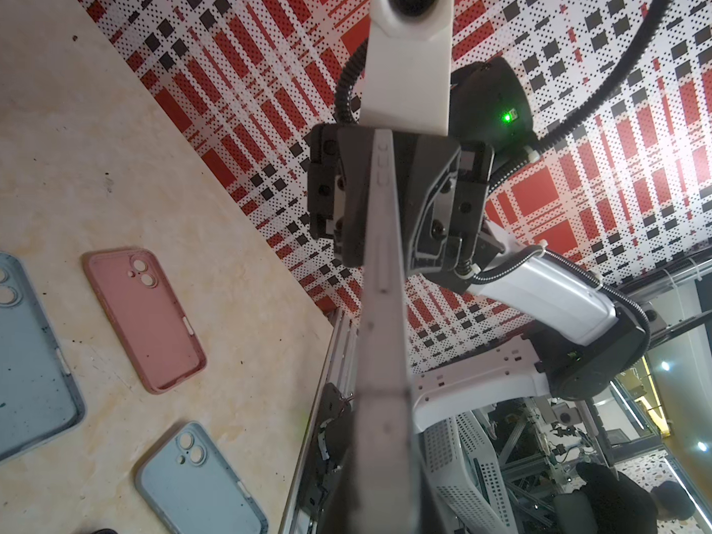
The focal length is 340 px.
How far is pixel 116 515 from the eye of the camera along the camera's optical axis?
29.1 centimetres

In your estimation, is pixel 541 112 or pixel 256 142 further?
pixel 256 142

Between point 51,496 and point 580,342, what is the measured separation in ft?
1.646

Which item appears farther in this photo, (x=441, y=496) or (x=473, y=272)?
(x=473, y=272)

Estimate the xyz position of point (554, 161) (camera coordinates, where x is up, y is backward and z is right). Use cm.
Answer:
(18.0, -59.8, 36.3)

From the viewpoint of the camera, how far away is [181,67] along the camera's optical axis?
61.3cm

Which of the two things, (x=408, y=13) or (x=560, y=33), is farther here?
(x=560, y=33)

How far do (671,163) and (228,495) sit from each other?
0.839 m

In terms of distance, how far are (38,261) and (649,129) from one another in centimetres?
85.5

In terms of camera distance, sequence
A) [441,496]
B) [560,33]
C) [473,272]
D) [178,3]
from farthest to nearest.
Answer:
[178,3] > [560,33] > [473,272] > [441,496]

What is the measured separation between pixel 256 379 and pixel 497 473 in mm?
825

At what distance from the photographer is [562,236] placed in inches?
25.85

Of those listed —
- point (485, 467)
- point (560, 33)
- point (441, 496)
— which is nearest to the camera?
point (441, 496)

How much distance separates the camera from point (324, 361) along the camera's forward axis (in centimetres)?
64.1

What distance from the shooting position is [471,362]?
456 millimetres

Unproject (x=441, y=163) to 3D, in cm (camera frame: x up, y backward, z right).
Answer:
(4.1, -14.4, 3.7)

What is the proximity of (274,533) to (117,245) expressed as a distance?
0.355m

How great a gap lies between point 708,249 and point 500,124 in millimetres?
726

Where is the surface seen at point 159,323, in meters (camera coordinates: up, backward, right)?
(-0.059, -0.397, -0.217)

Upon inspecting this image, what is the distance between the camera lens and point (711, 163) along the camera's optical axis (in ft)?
1.865

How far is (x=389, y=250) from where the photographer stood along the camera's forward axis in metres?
0.084

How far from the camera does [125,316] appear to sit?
0.369m

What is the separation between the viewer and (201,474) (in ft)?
1.176
